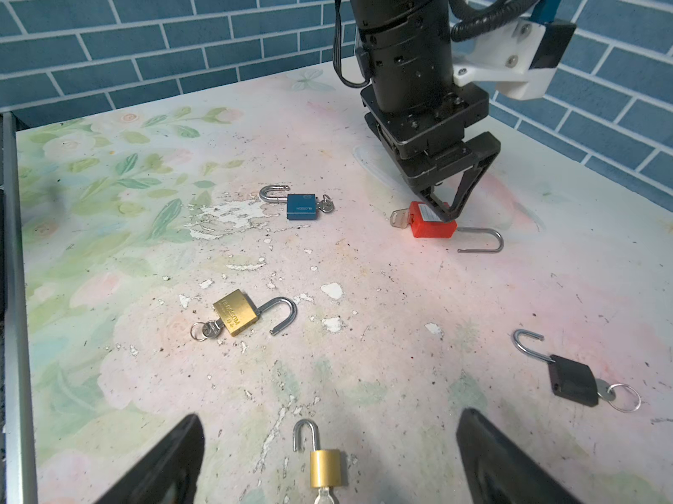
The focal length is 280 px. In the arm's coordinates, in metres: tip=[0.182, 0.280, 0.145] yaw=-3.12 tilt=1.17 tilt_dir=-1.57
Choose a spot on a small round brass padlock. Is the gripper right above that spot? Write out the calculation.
Small round brass padlock: pixel (324, 468)
Going straight down, the gripper lands at: (316, 474)
Offset right in the picture ≈ 0.005 m
Offset up in the picture ≈ 0.003 m
Picture right, in the arm's axes = (cos(yaw), sin(yaw)) = (cos(-3.12), sin(-3.12)) = (-1.000, -0.022)
Picture up, in the arm's axes = (-sin(yaw), cos(yaw)) = (0.022, -1.000)
Move = offset right × picture right + offset up × picture up = 0.005 × (-1.000, -0.022) + 0.003 × (0.022, -1.000) = (-0.005, -0.003) m
Target = tip + move = (0.182, 0.280) + (-0.005, -0.003) = (0.177, 0.277) m
Length of the move = √((-0.005)² + (-0.003)²) = 0.006 m
Lined up (within 0.02 m)? 0.006 < 0.02, so yes
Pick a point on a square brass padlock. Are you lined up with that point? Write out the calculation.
Square brass padlock: pixel (234, 312)
Going straight down, the gripper lands at: (316, 474)
Offset right in the picture ≈ -0.075 m
Offset up in the picture ≈ 0.113 m
Picture right, in the arm's axes = (cos(yaw), sin(yaw)) = (cos(-3.12), sin(-3.12)) = (-1.000, -0.022)
Picture up, in the arm's axes = (-sin(yaw), cos(yaw)) = (0.022, -1.000)
Move = offset right × picture right + offset up × picture up = -0.075 × (-1.000, -0.022) + 0.113 × (0.022, -1.000) = (0.077, -0.111) m
Target = tip + move = (0.182, 0.280) + (0.077, -0.111) = (0.259, 0.169) m
Length of the move = √(0.077² + (-0.111)²) = 0.135 m
Lined up (within 0.02 m)? 0.135 ≥ 0.02, so no
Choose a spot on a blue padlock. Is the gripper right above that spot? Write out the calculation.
Blue padlock: pixel (302, 206)
Going straight down, the gripper lands at: (316, 474)
Offset right in the picture ≈ -0.021 m
Offset up in the picture ≈ 0.244 m
Picture right, in the arm's axes = (cos(yaw), sin(yaw)) = (cos(-3.12), sin(-3.12)) = (-1.000, -0.022)
Picture up, in the arm's axes = (-sin(yaw), cos(yaw)) = (0.022, -1.000)
Move = offset right × picture right + offset up × picture up = -0.021 × (-1.000, -0.022) + 0.244 × (0.022, -1.000) = (0.026, -0.244) m
Target = tip + move = (0.182, 0.280) + (0.026, -0.244) = (0.208, 0.036) m
Length of the move = √(0.026² + (-0.244)²) = 0.245 m
Lined up (within 0.02 m)? 0.245 ≥ 0.02, so no
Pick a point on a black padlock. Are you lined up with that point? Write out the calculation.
Black padlock: pixel (573, 379)
Going straight down, the gripper lands at: (316, 474)
Offset right in the picture ≈ 0.208 m
Offset up in the picture ≈ 0.059 m
Picture right, in the arm's axes = (cos(yaw), sin(yaw)) = (cos(-3.12), sin(-3.12)) = (-1.000, -0.022)
Picture up, in the arm's axes = (-sin(yaw), cos(yaw)) = (0.022, -1.000)
Move = offset right × picture right + offset up × picture up = 0.208 × (-1.000, -0.022) + 0.059 × (0.022, -1.000) = (-0.207, -0.064) m
Target = tip + move = (0.182, 0.280) + (-0.207, -0.064) = (-0.025, 0.216) m
Length of the move = √((-0.207)² + (-0.064)²) = 0.217 m
Lined up (within 0.02 m)? 0.217 ≥ 0.02, so no
